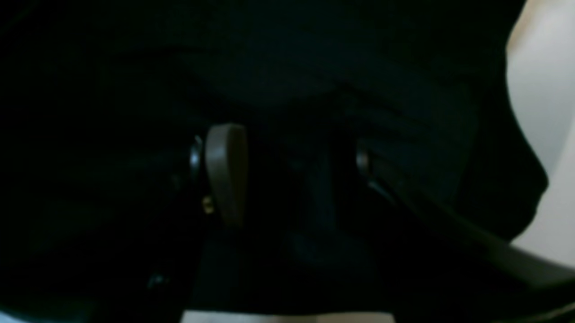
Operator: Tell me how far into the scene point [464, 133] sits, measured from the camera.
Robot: The estimated depth of point [464, 133] from the camera is 126 millimeters.
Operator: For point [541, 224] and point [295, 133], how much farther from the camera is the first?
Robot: Point [541, 224] is more remote from the camera than point [295, 133] by 26 millimeters.
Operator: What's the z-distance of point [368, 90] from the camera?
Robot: Along the camera's viewing axis, point [368, 90] is 127 millimeters out.
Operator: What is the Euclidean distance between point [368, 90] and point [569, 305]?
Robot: Point [569, 305] lies at a distance from point [368, 90] of about 106 millimeters.
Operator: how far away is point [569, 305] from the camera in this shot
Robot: Relative to the camera, point [569, 305] sits at a depth of 43 millimeters.
